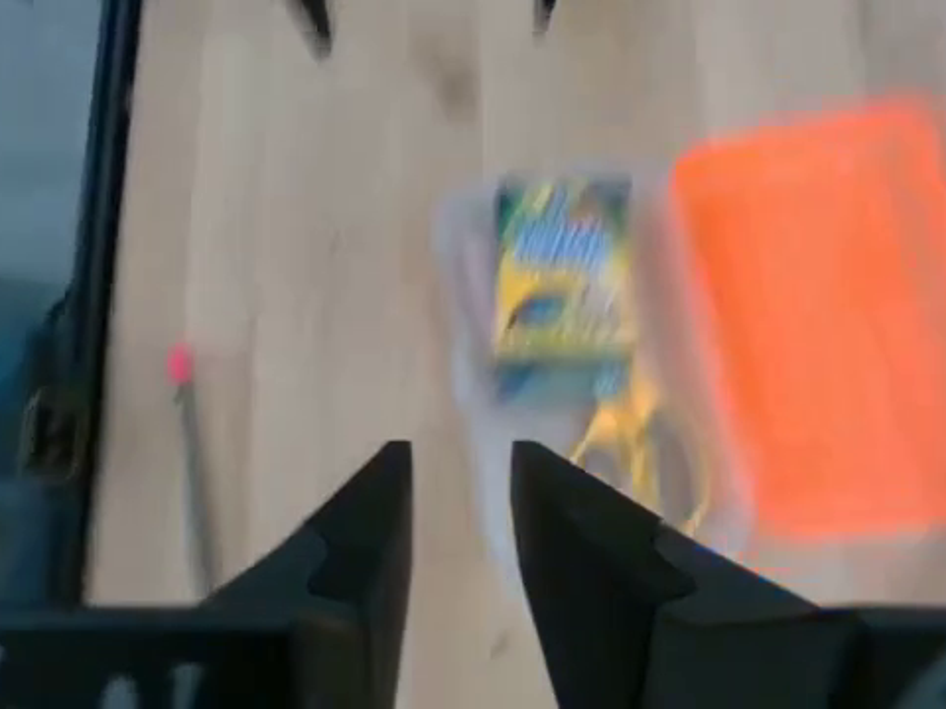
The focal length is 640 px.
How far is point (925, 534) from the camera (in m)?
0.338
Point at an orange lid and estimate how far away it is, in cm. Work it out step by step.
Pixel: (866, 331)
Opposite edges: (814, 119), (909, 528)
Size in pixels = √((909 − 814)² + (528 − 119)²) = 420 px
Real size ≈ 24.1 cm
Depth = focal length × real size ÷ size in pixels = 640 × 24.1 ÷ 420 = 36.7 cm
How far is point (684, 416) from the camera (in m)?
0.349
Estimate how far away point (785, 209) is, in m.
0.372
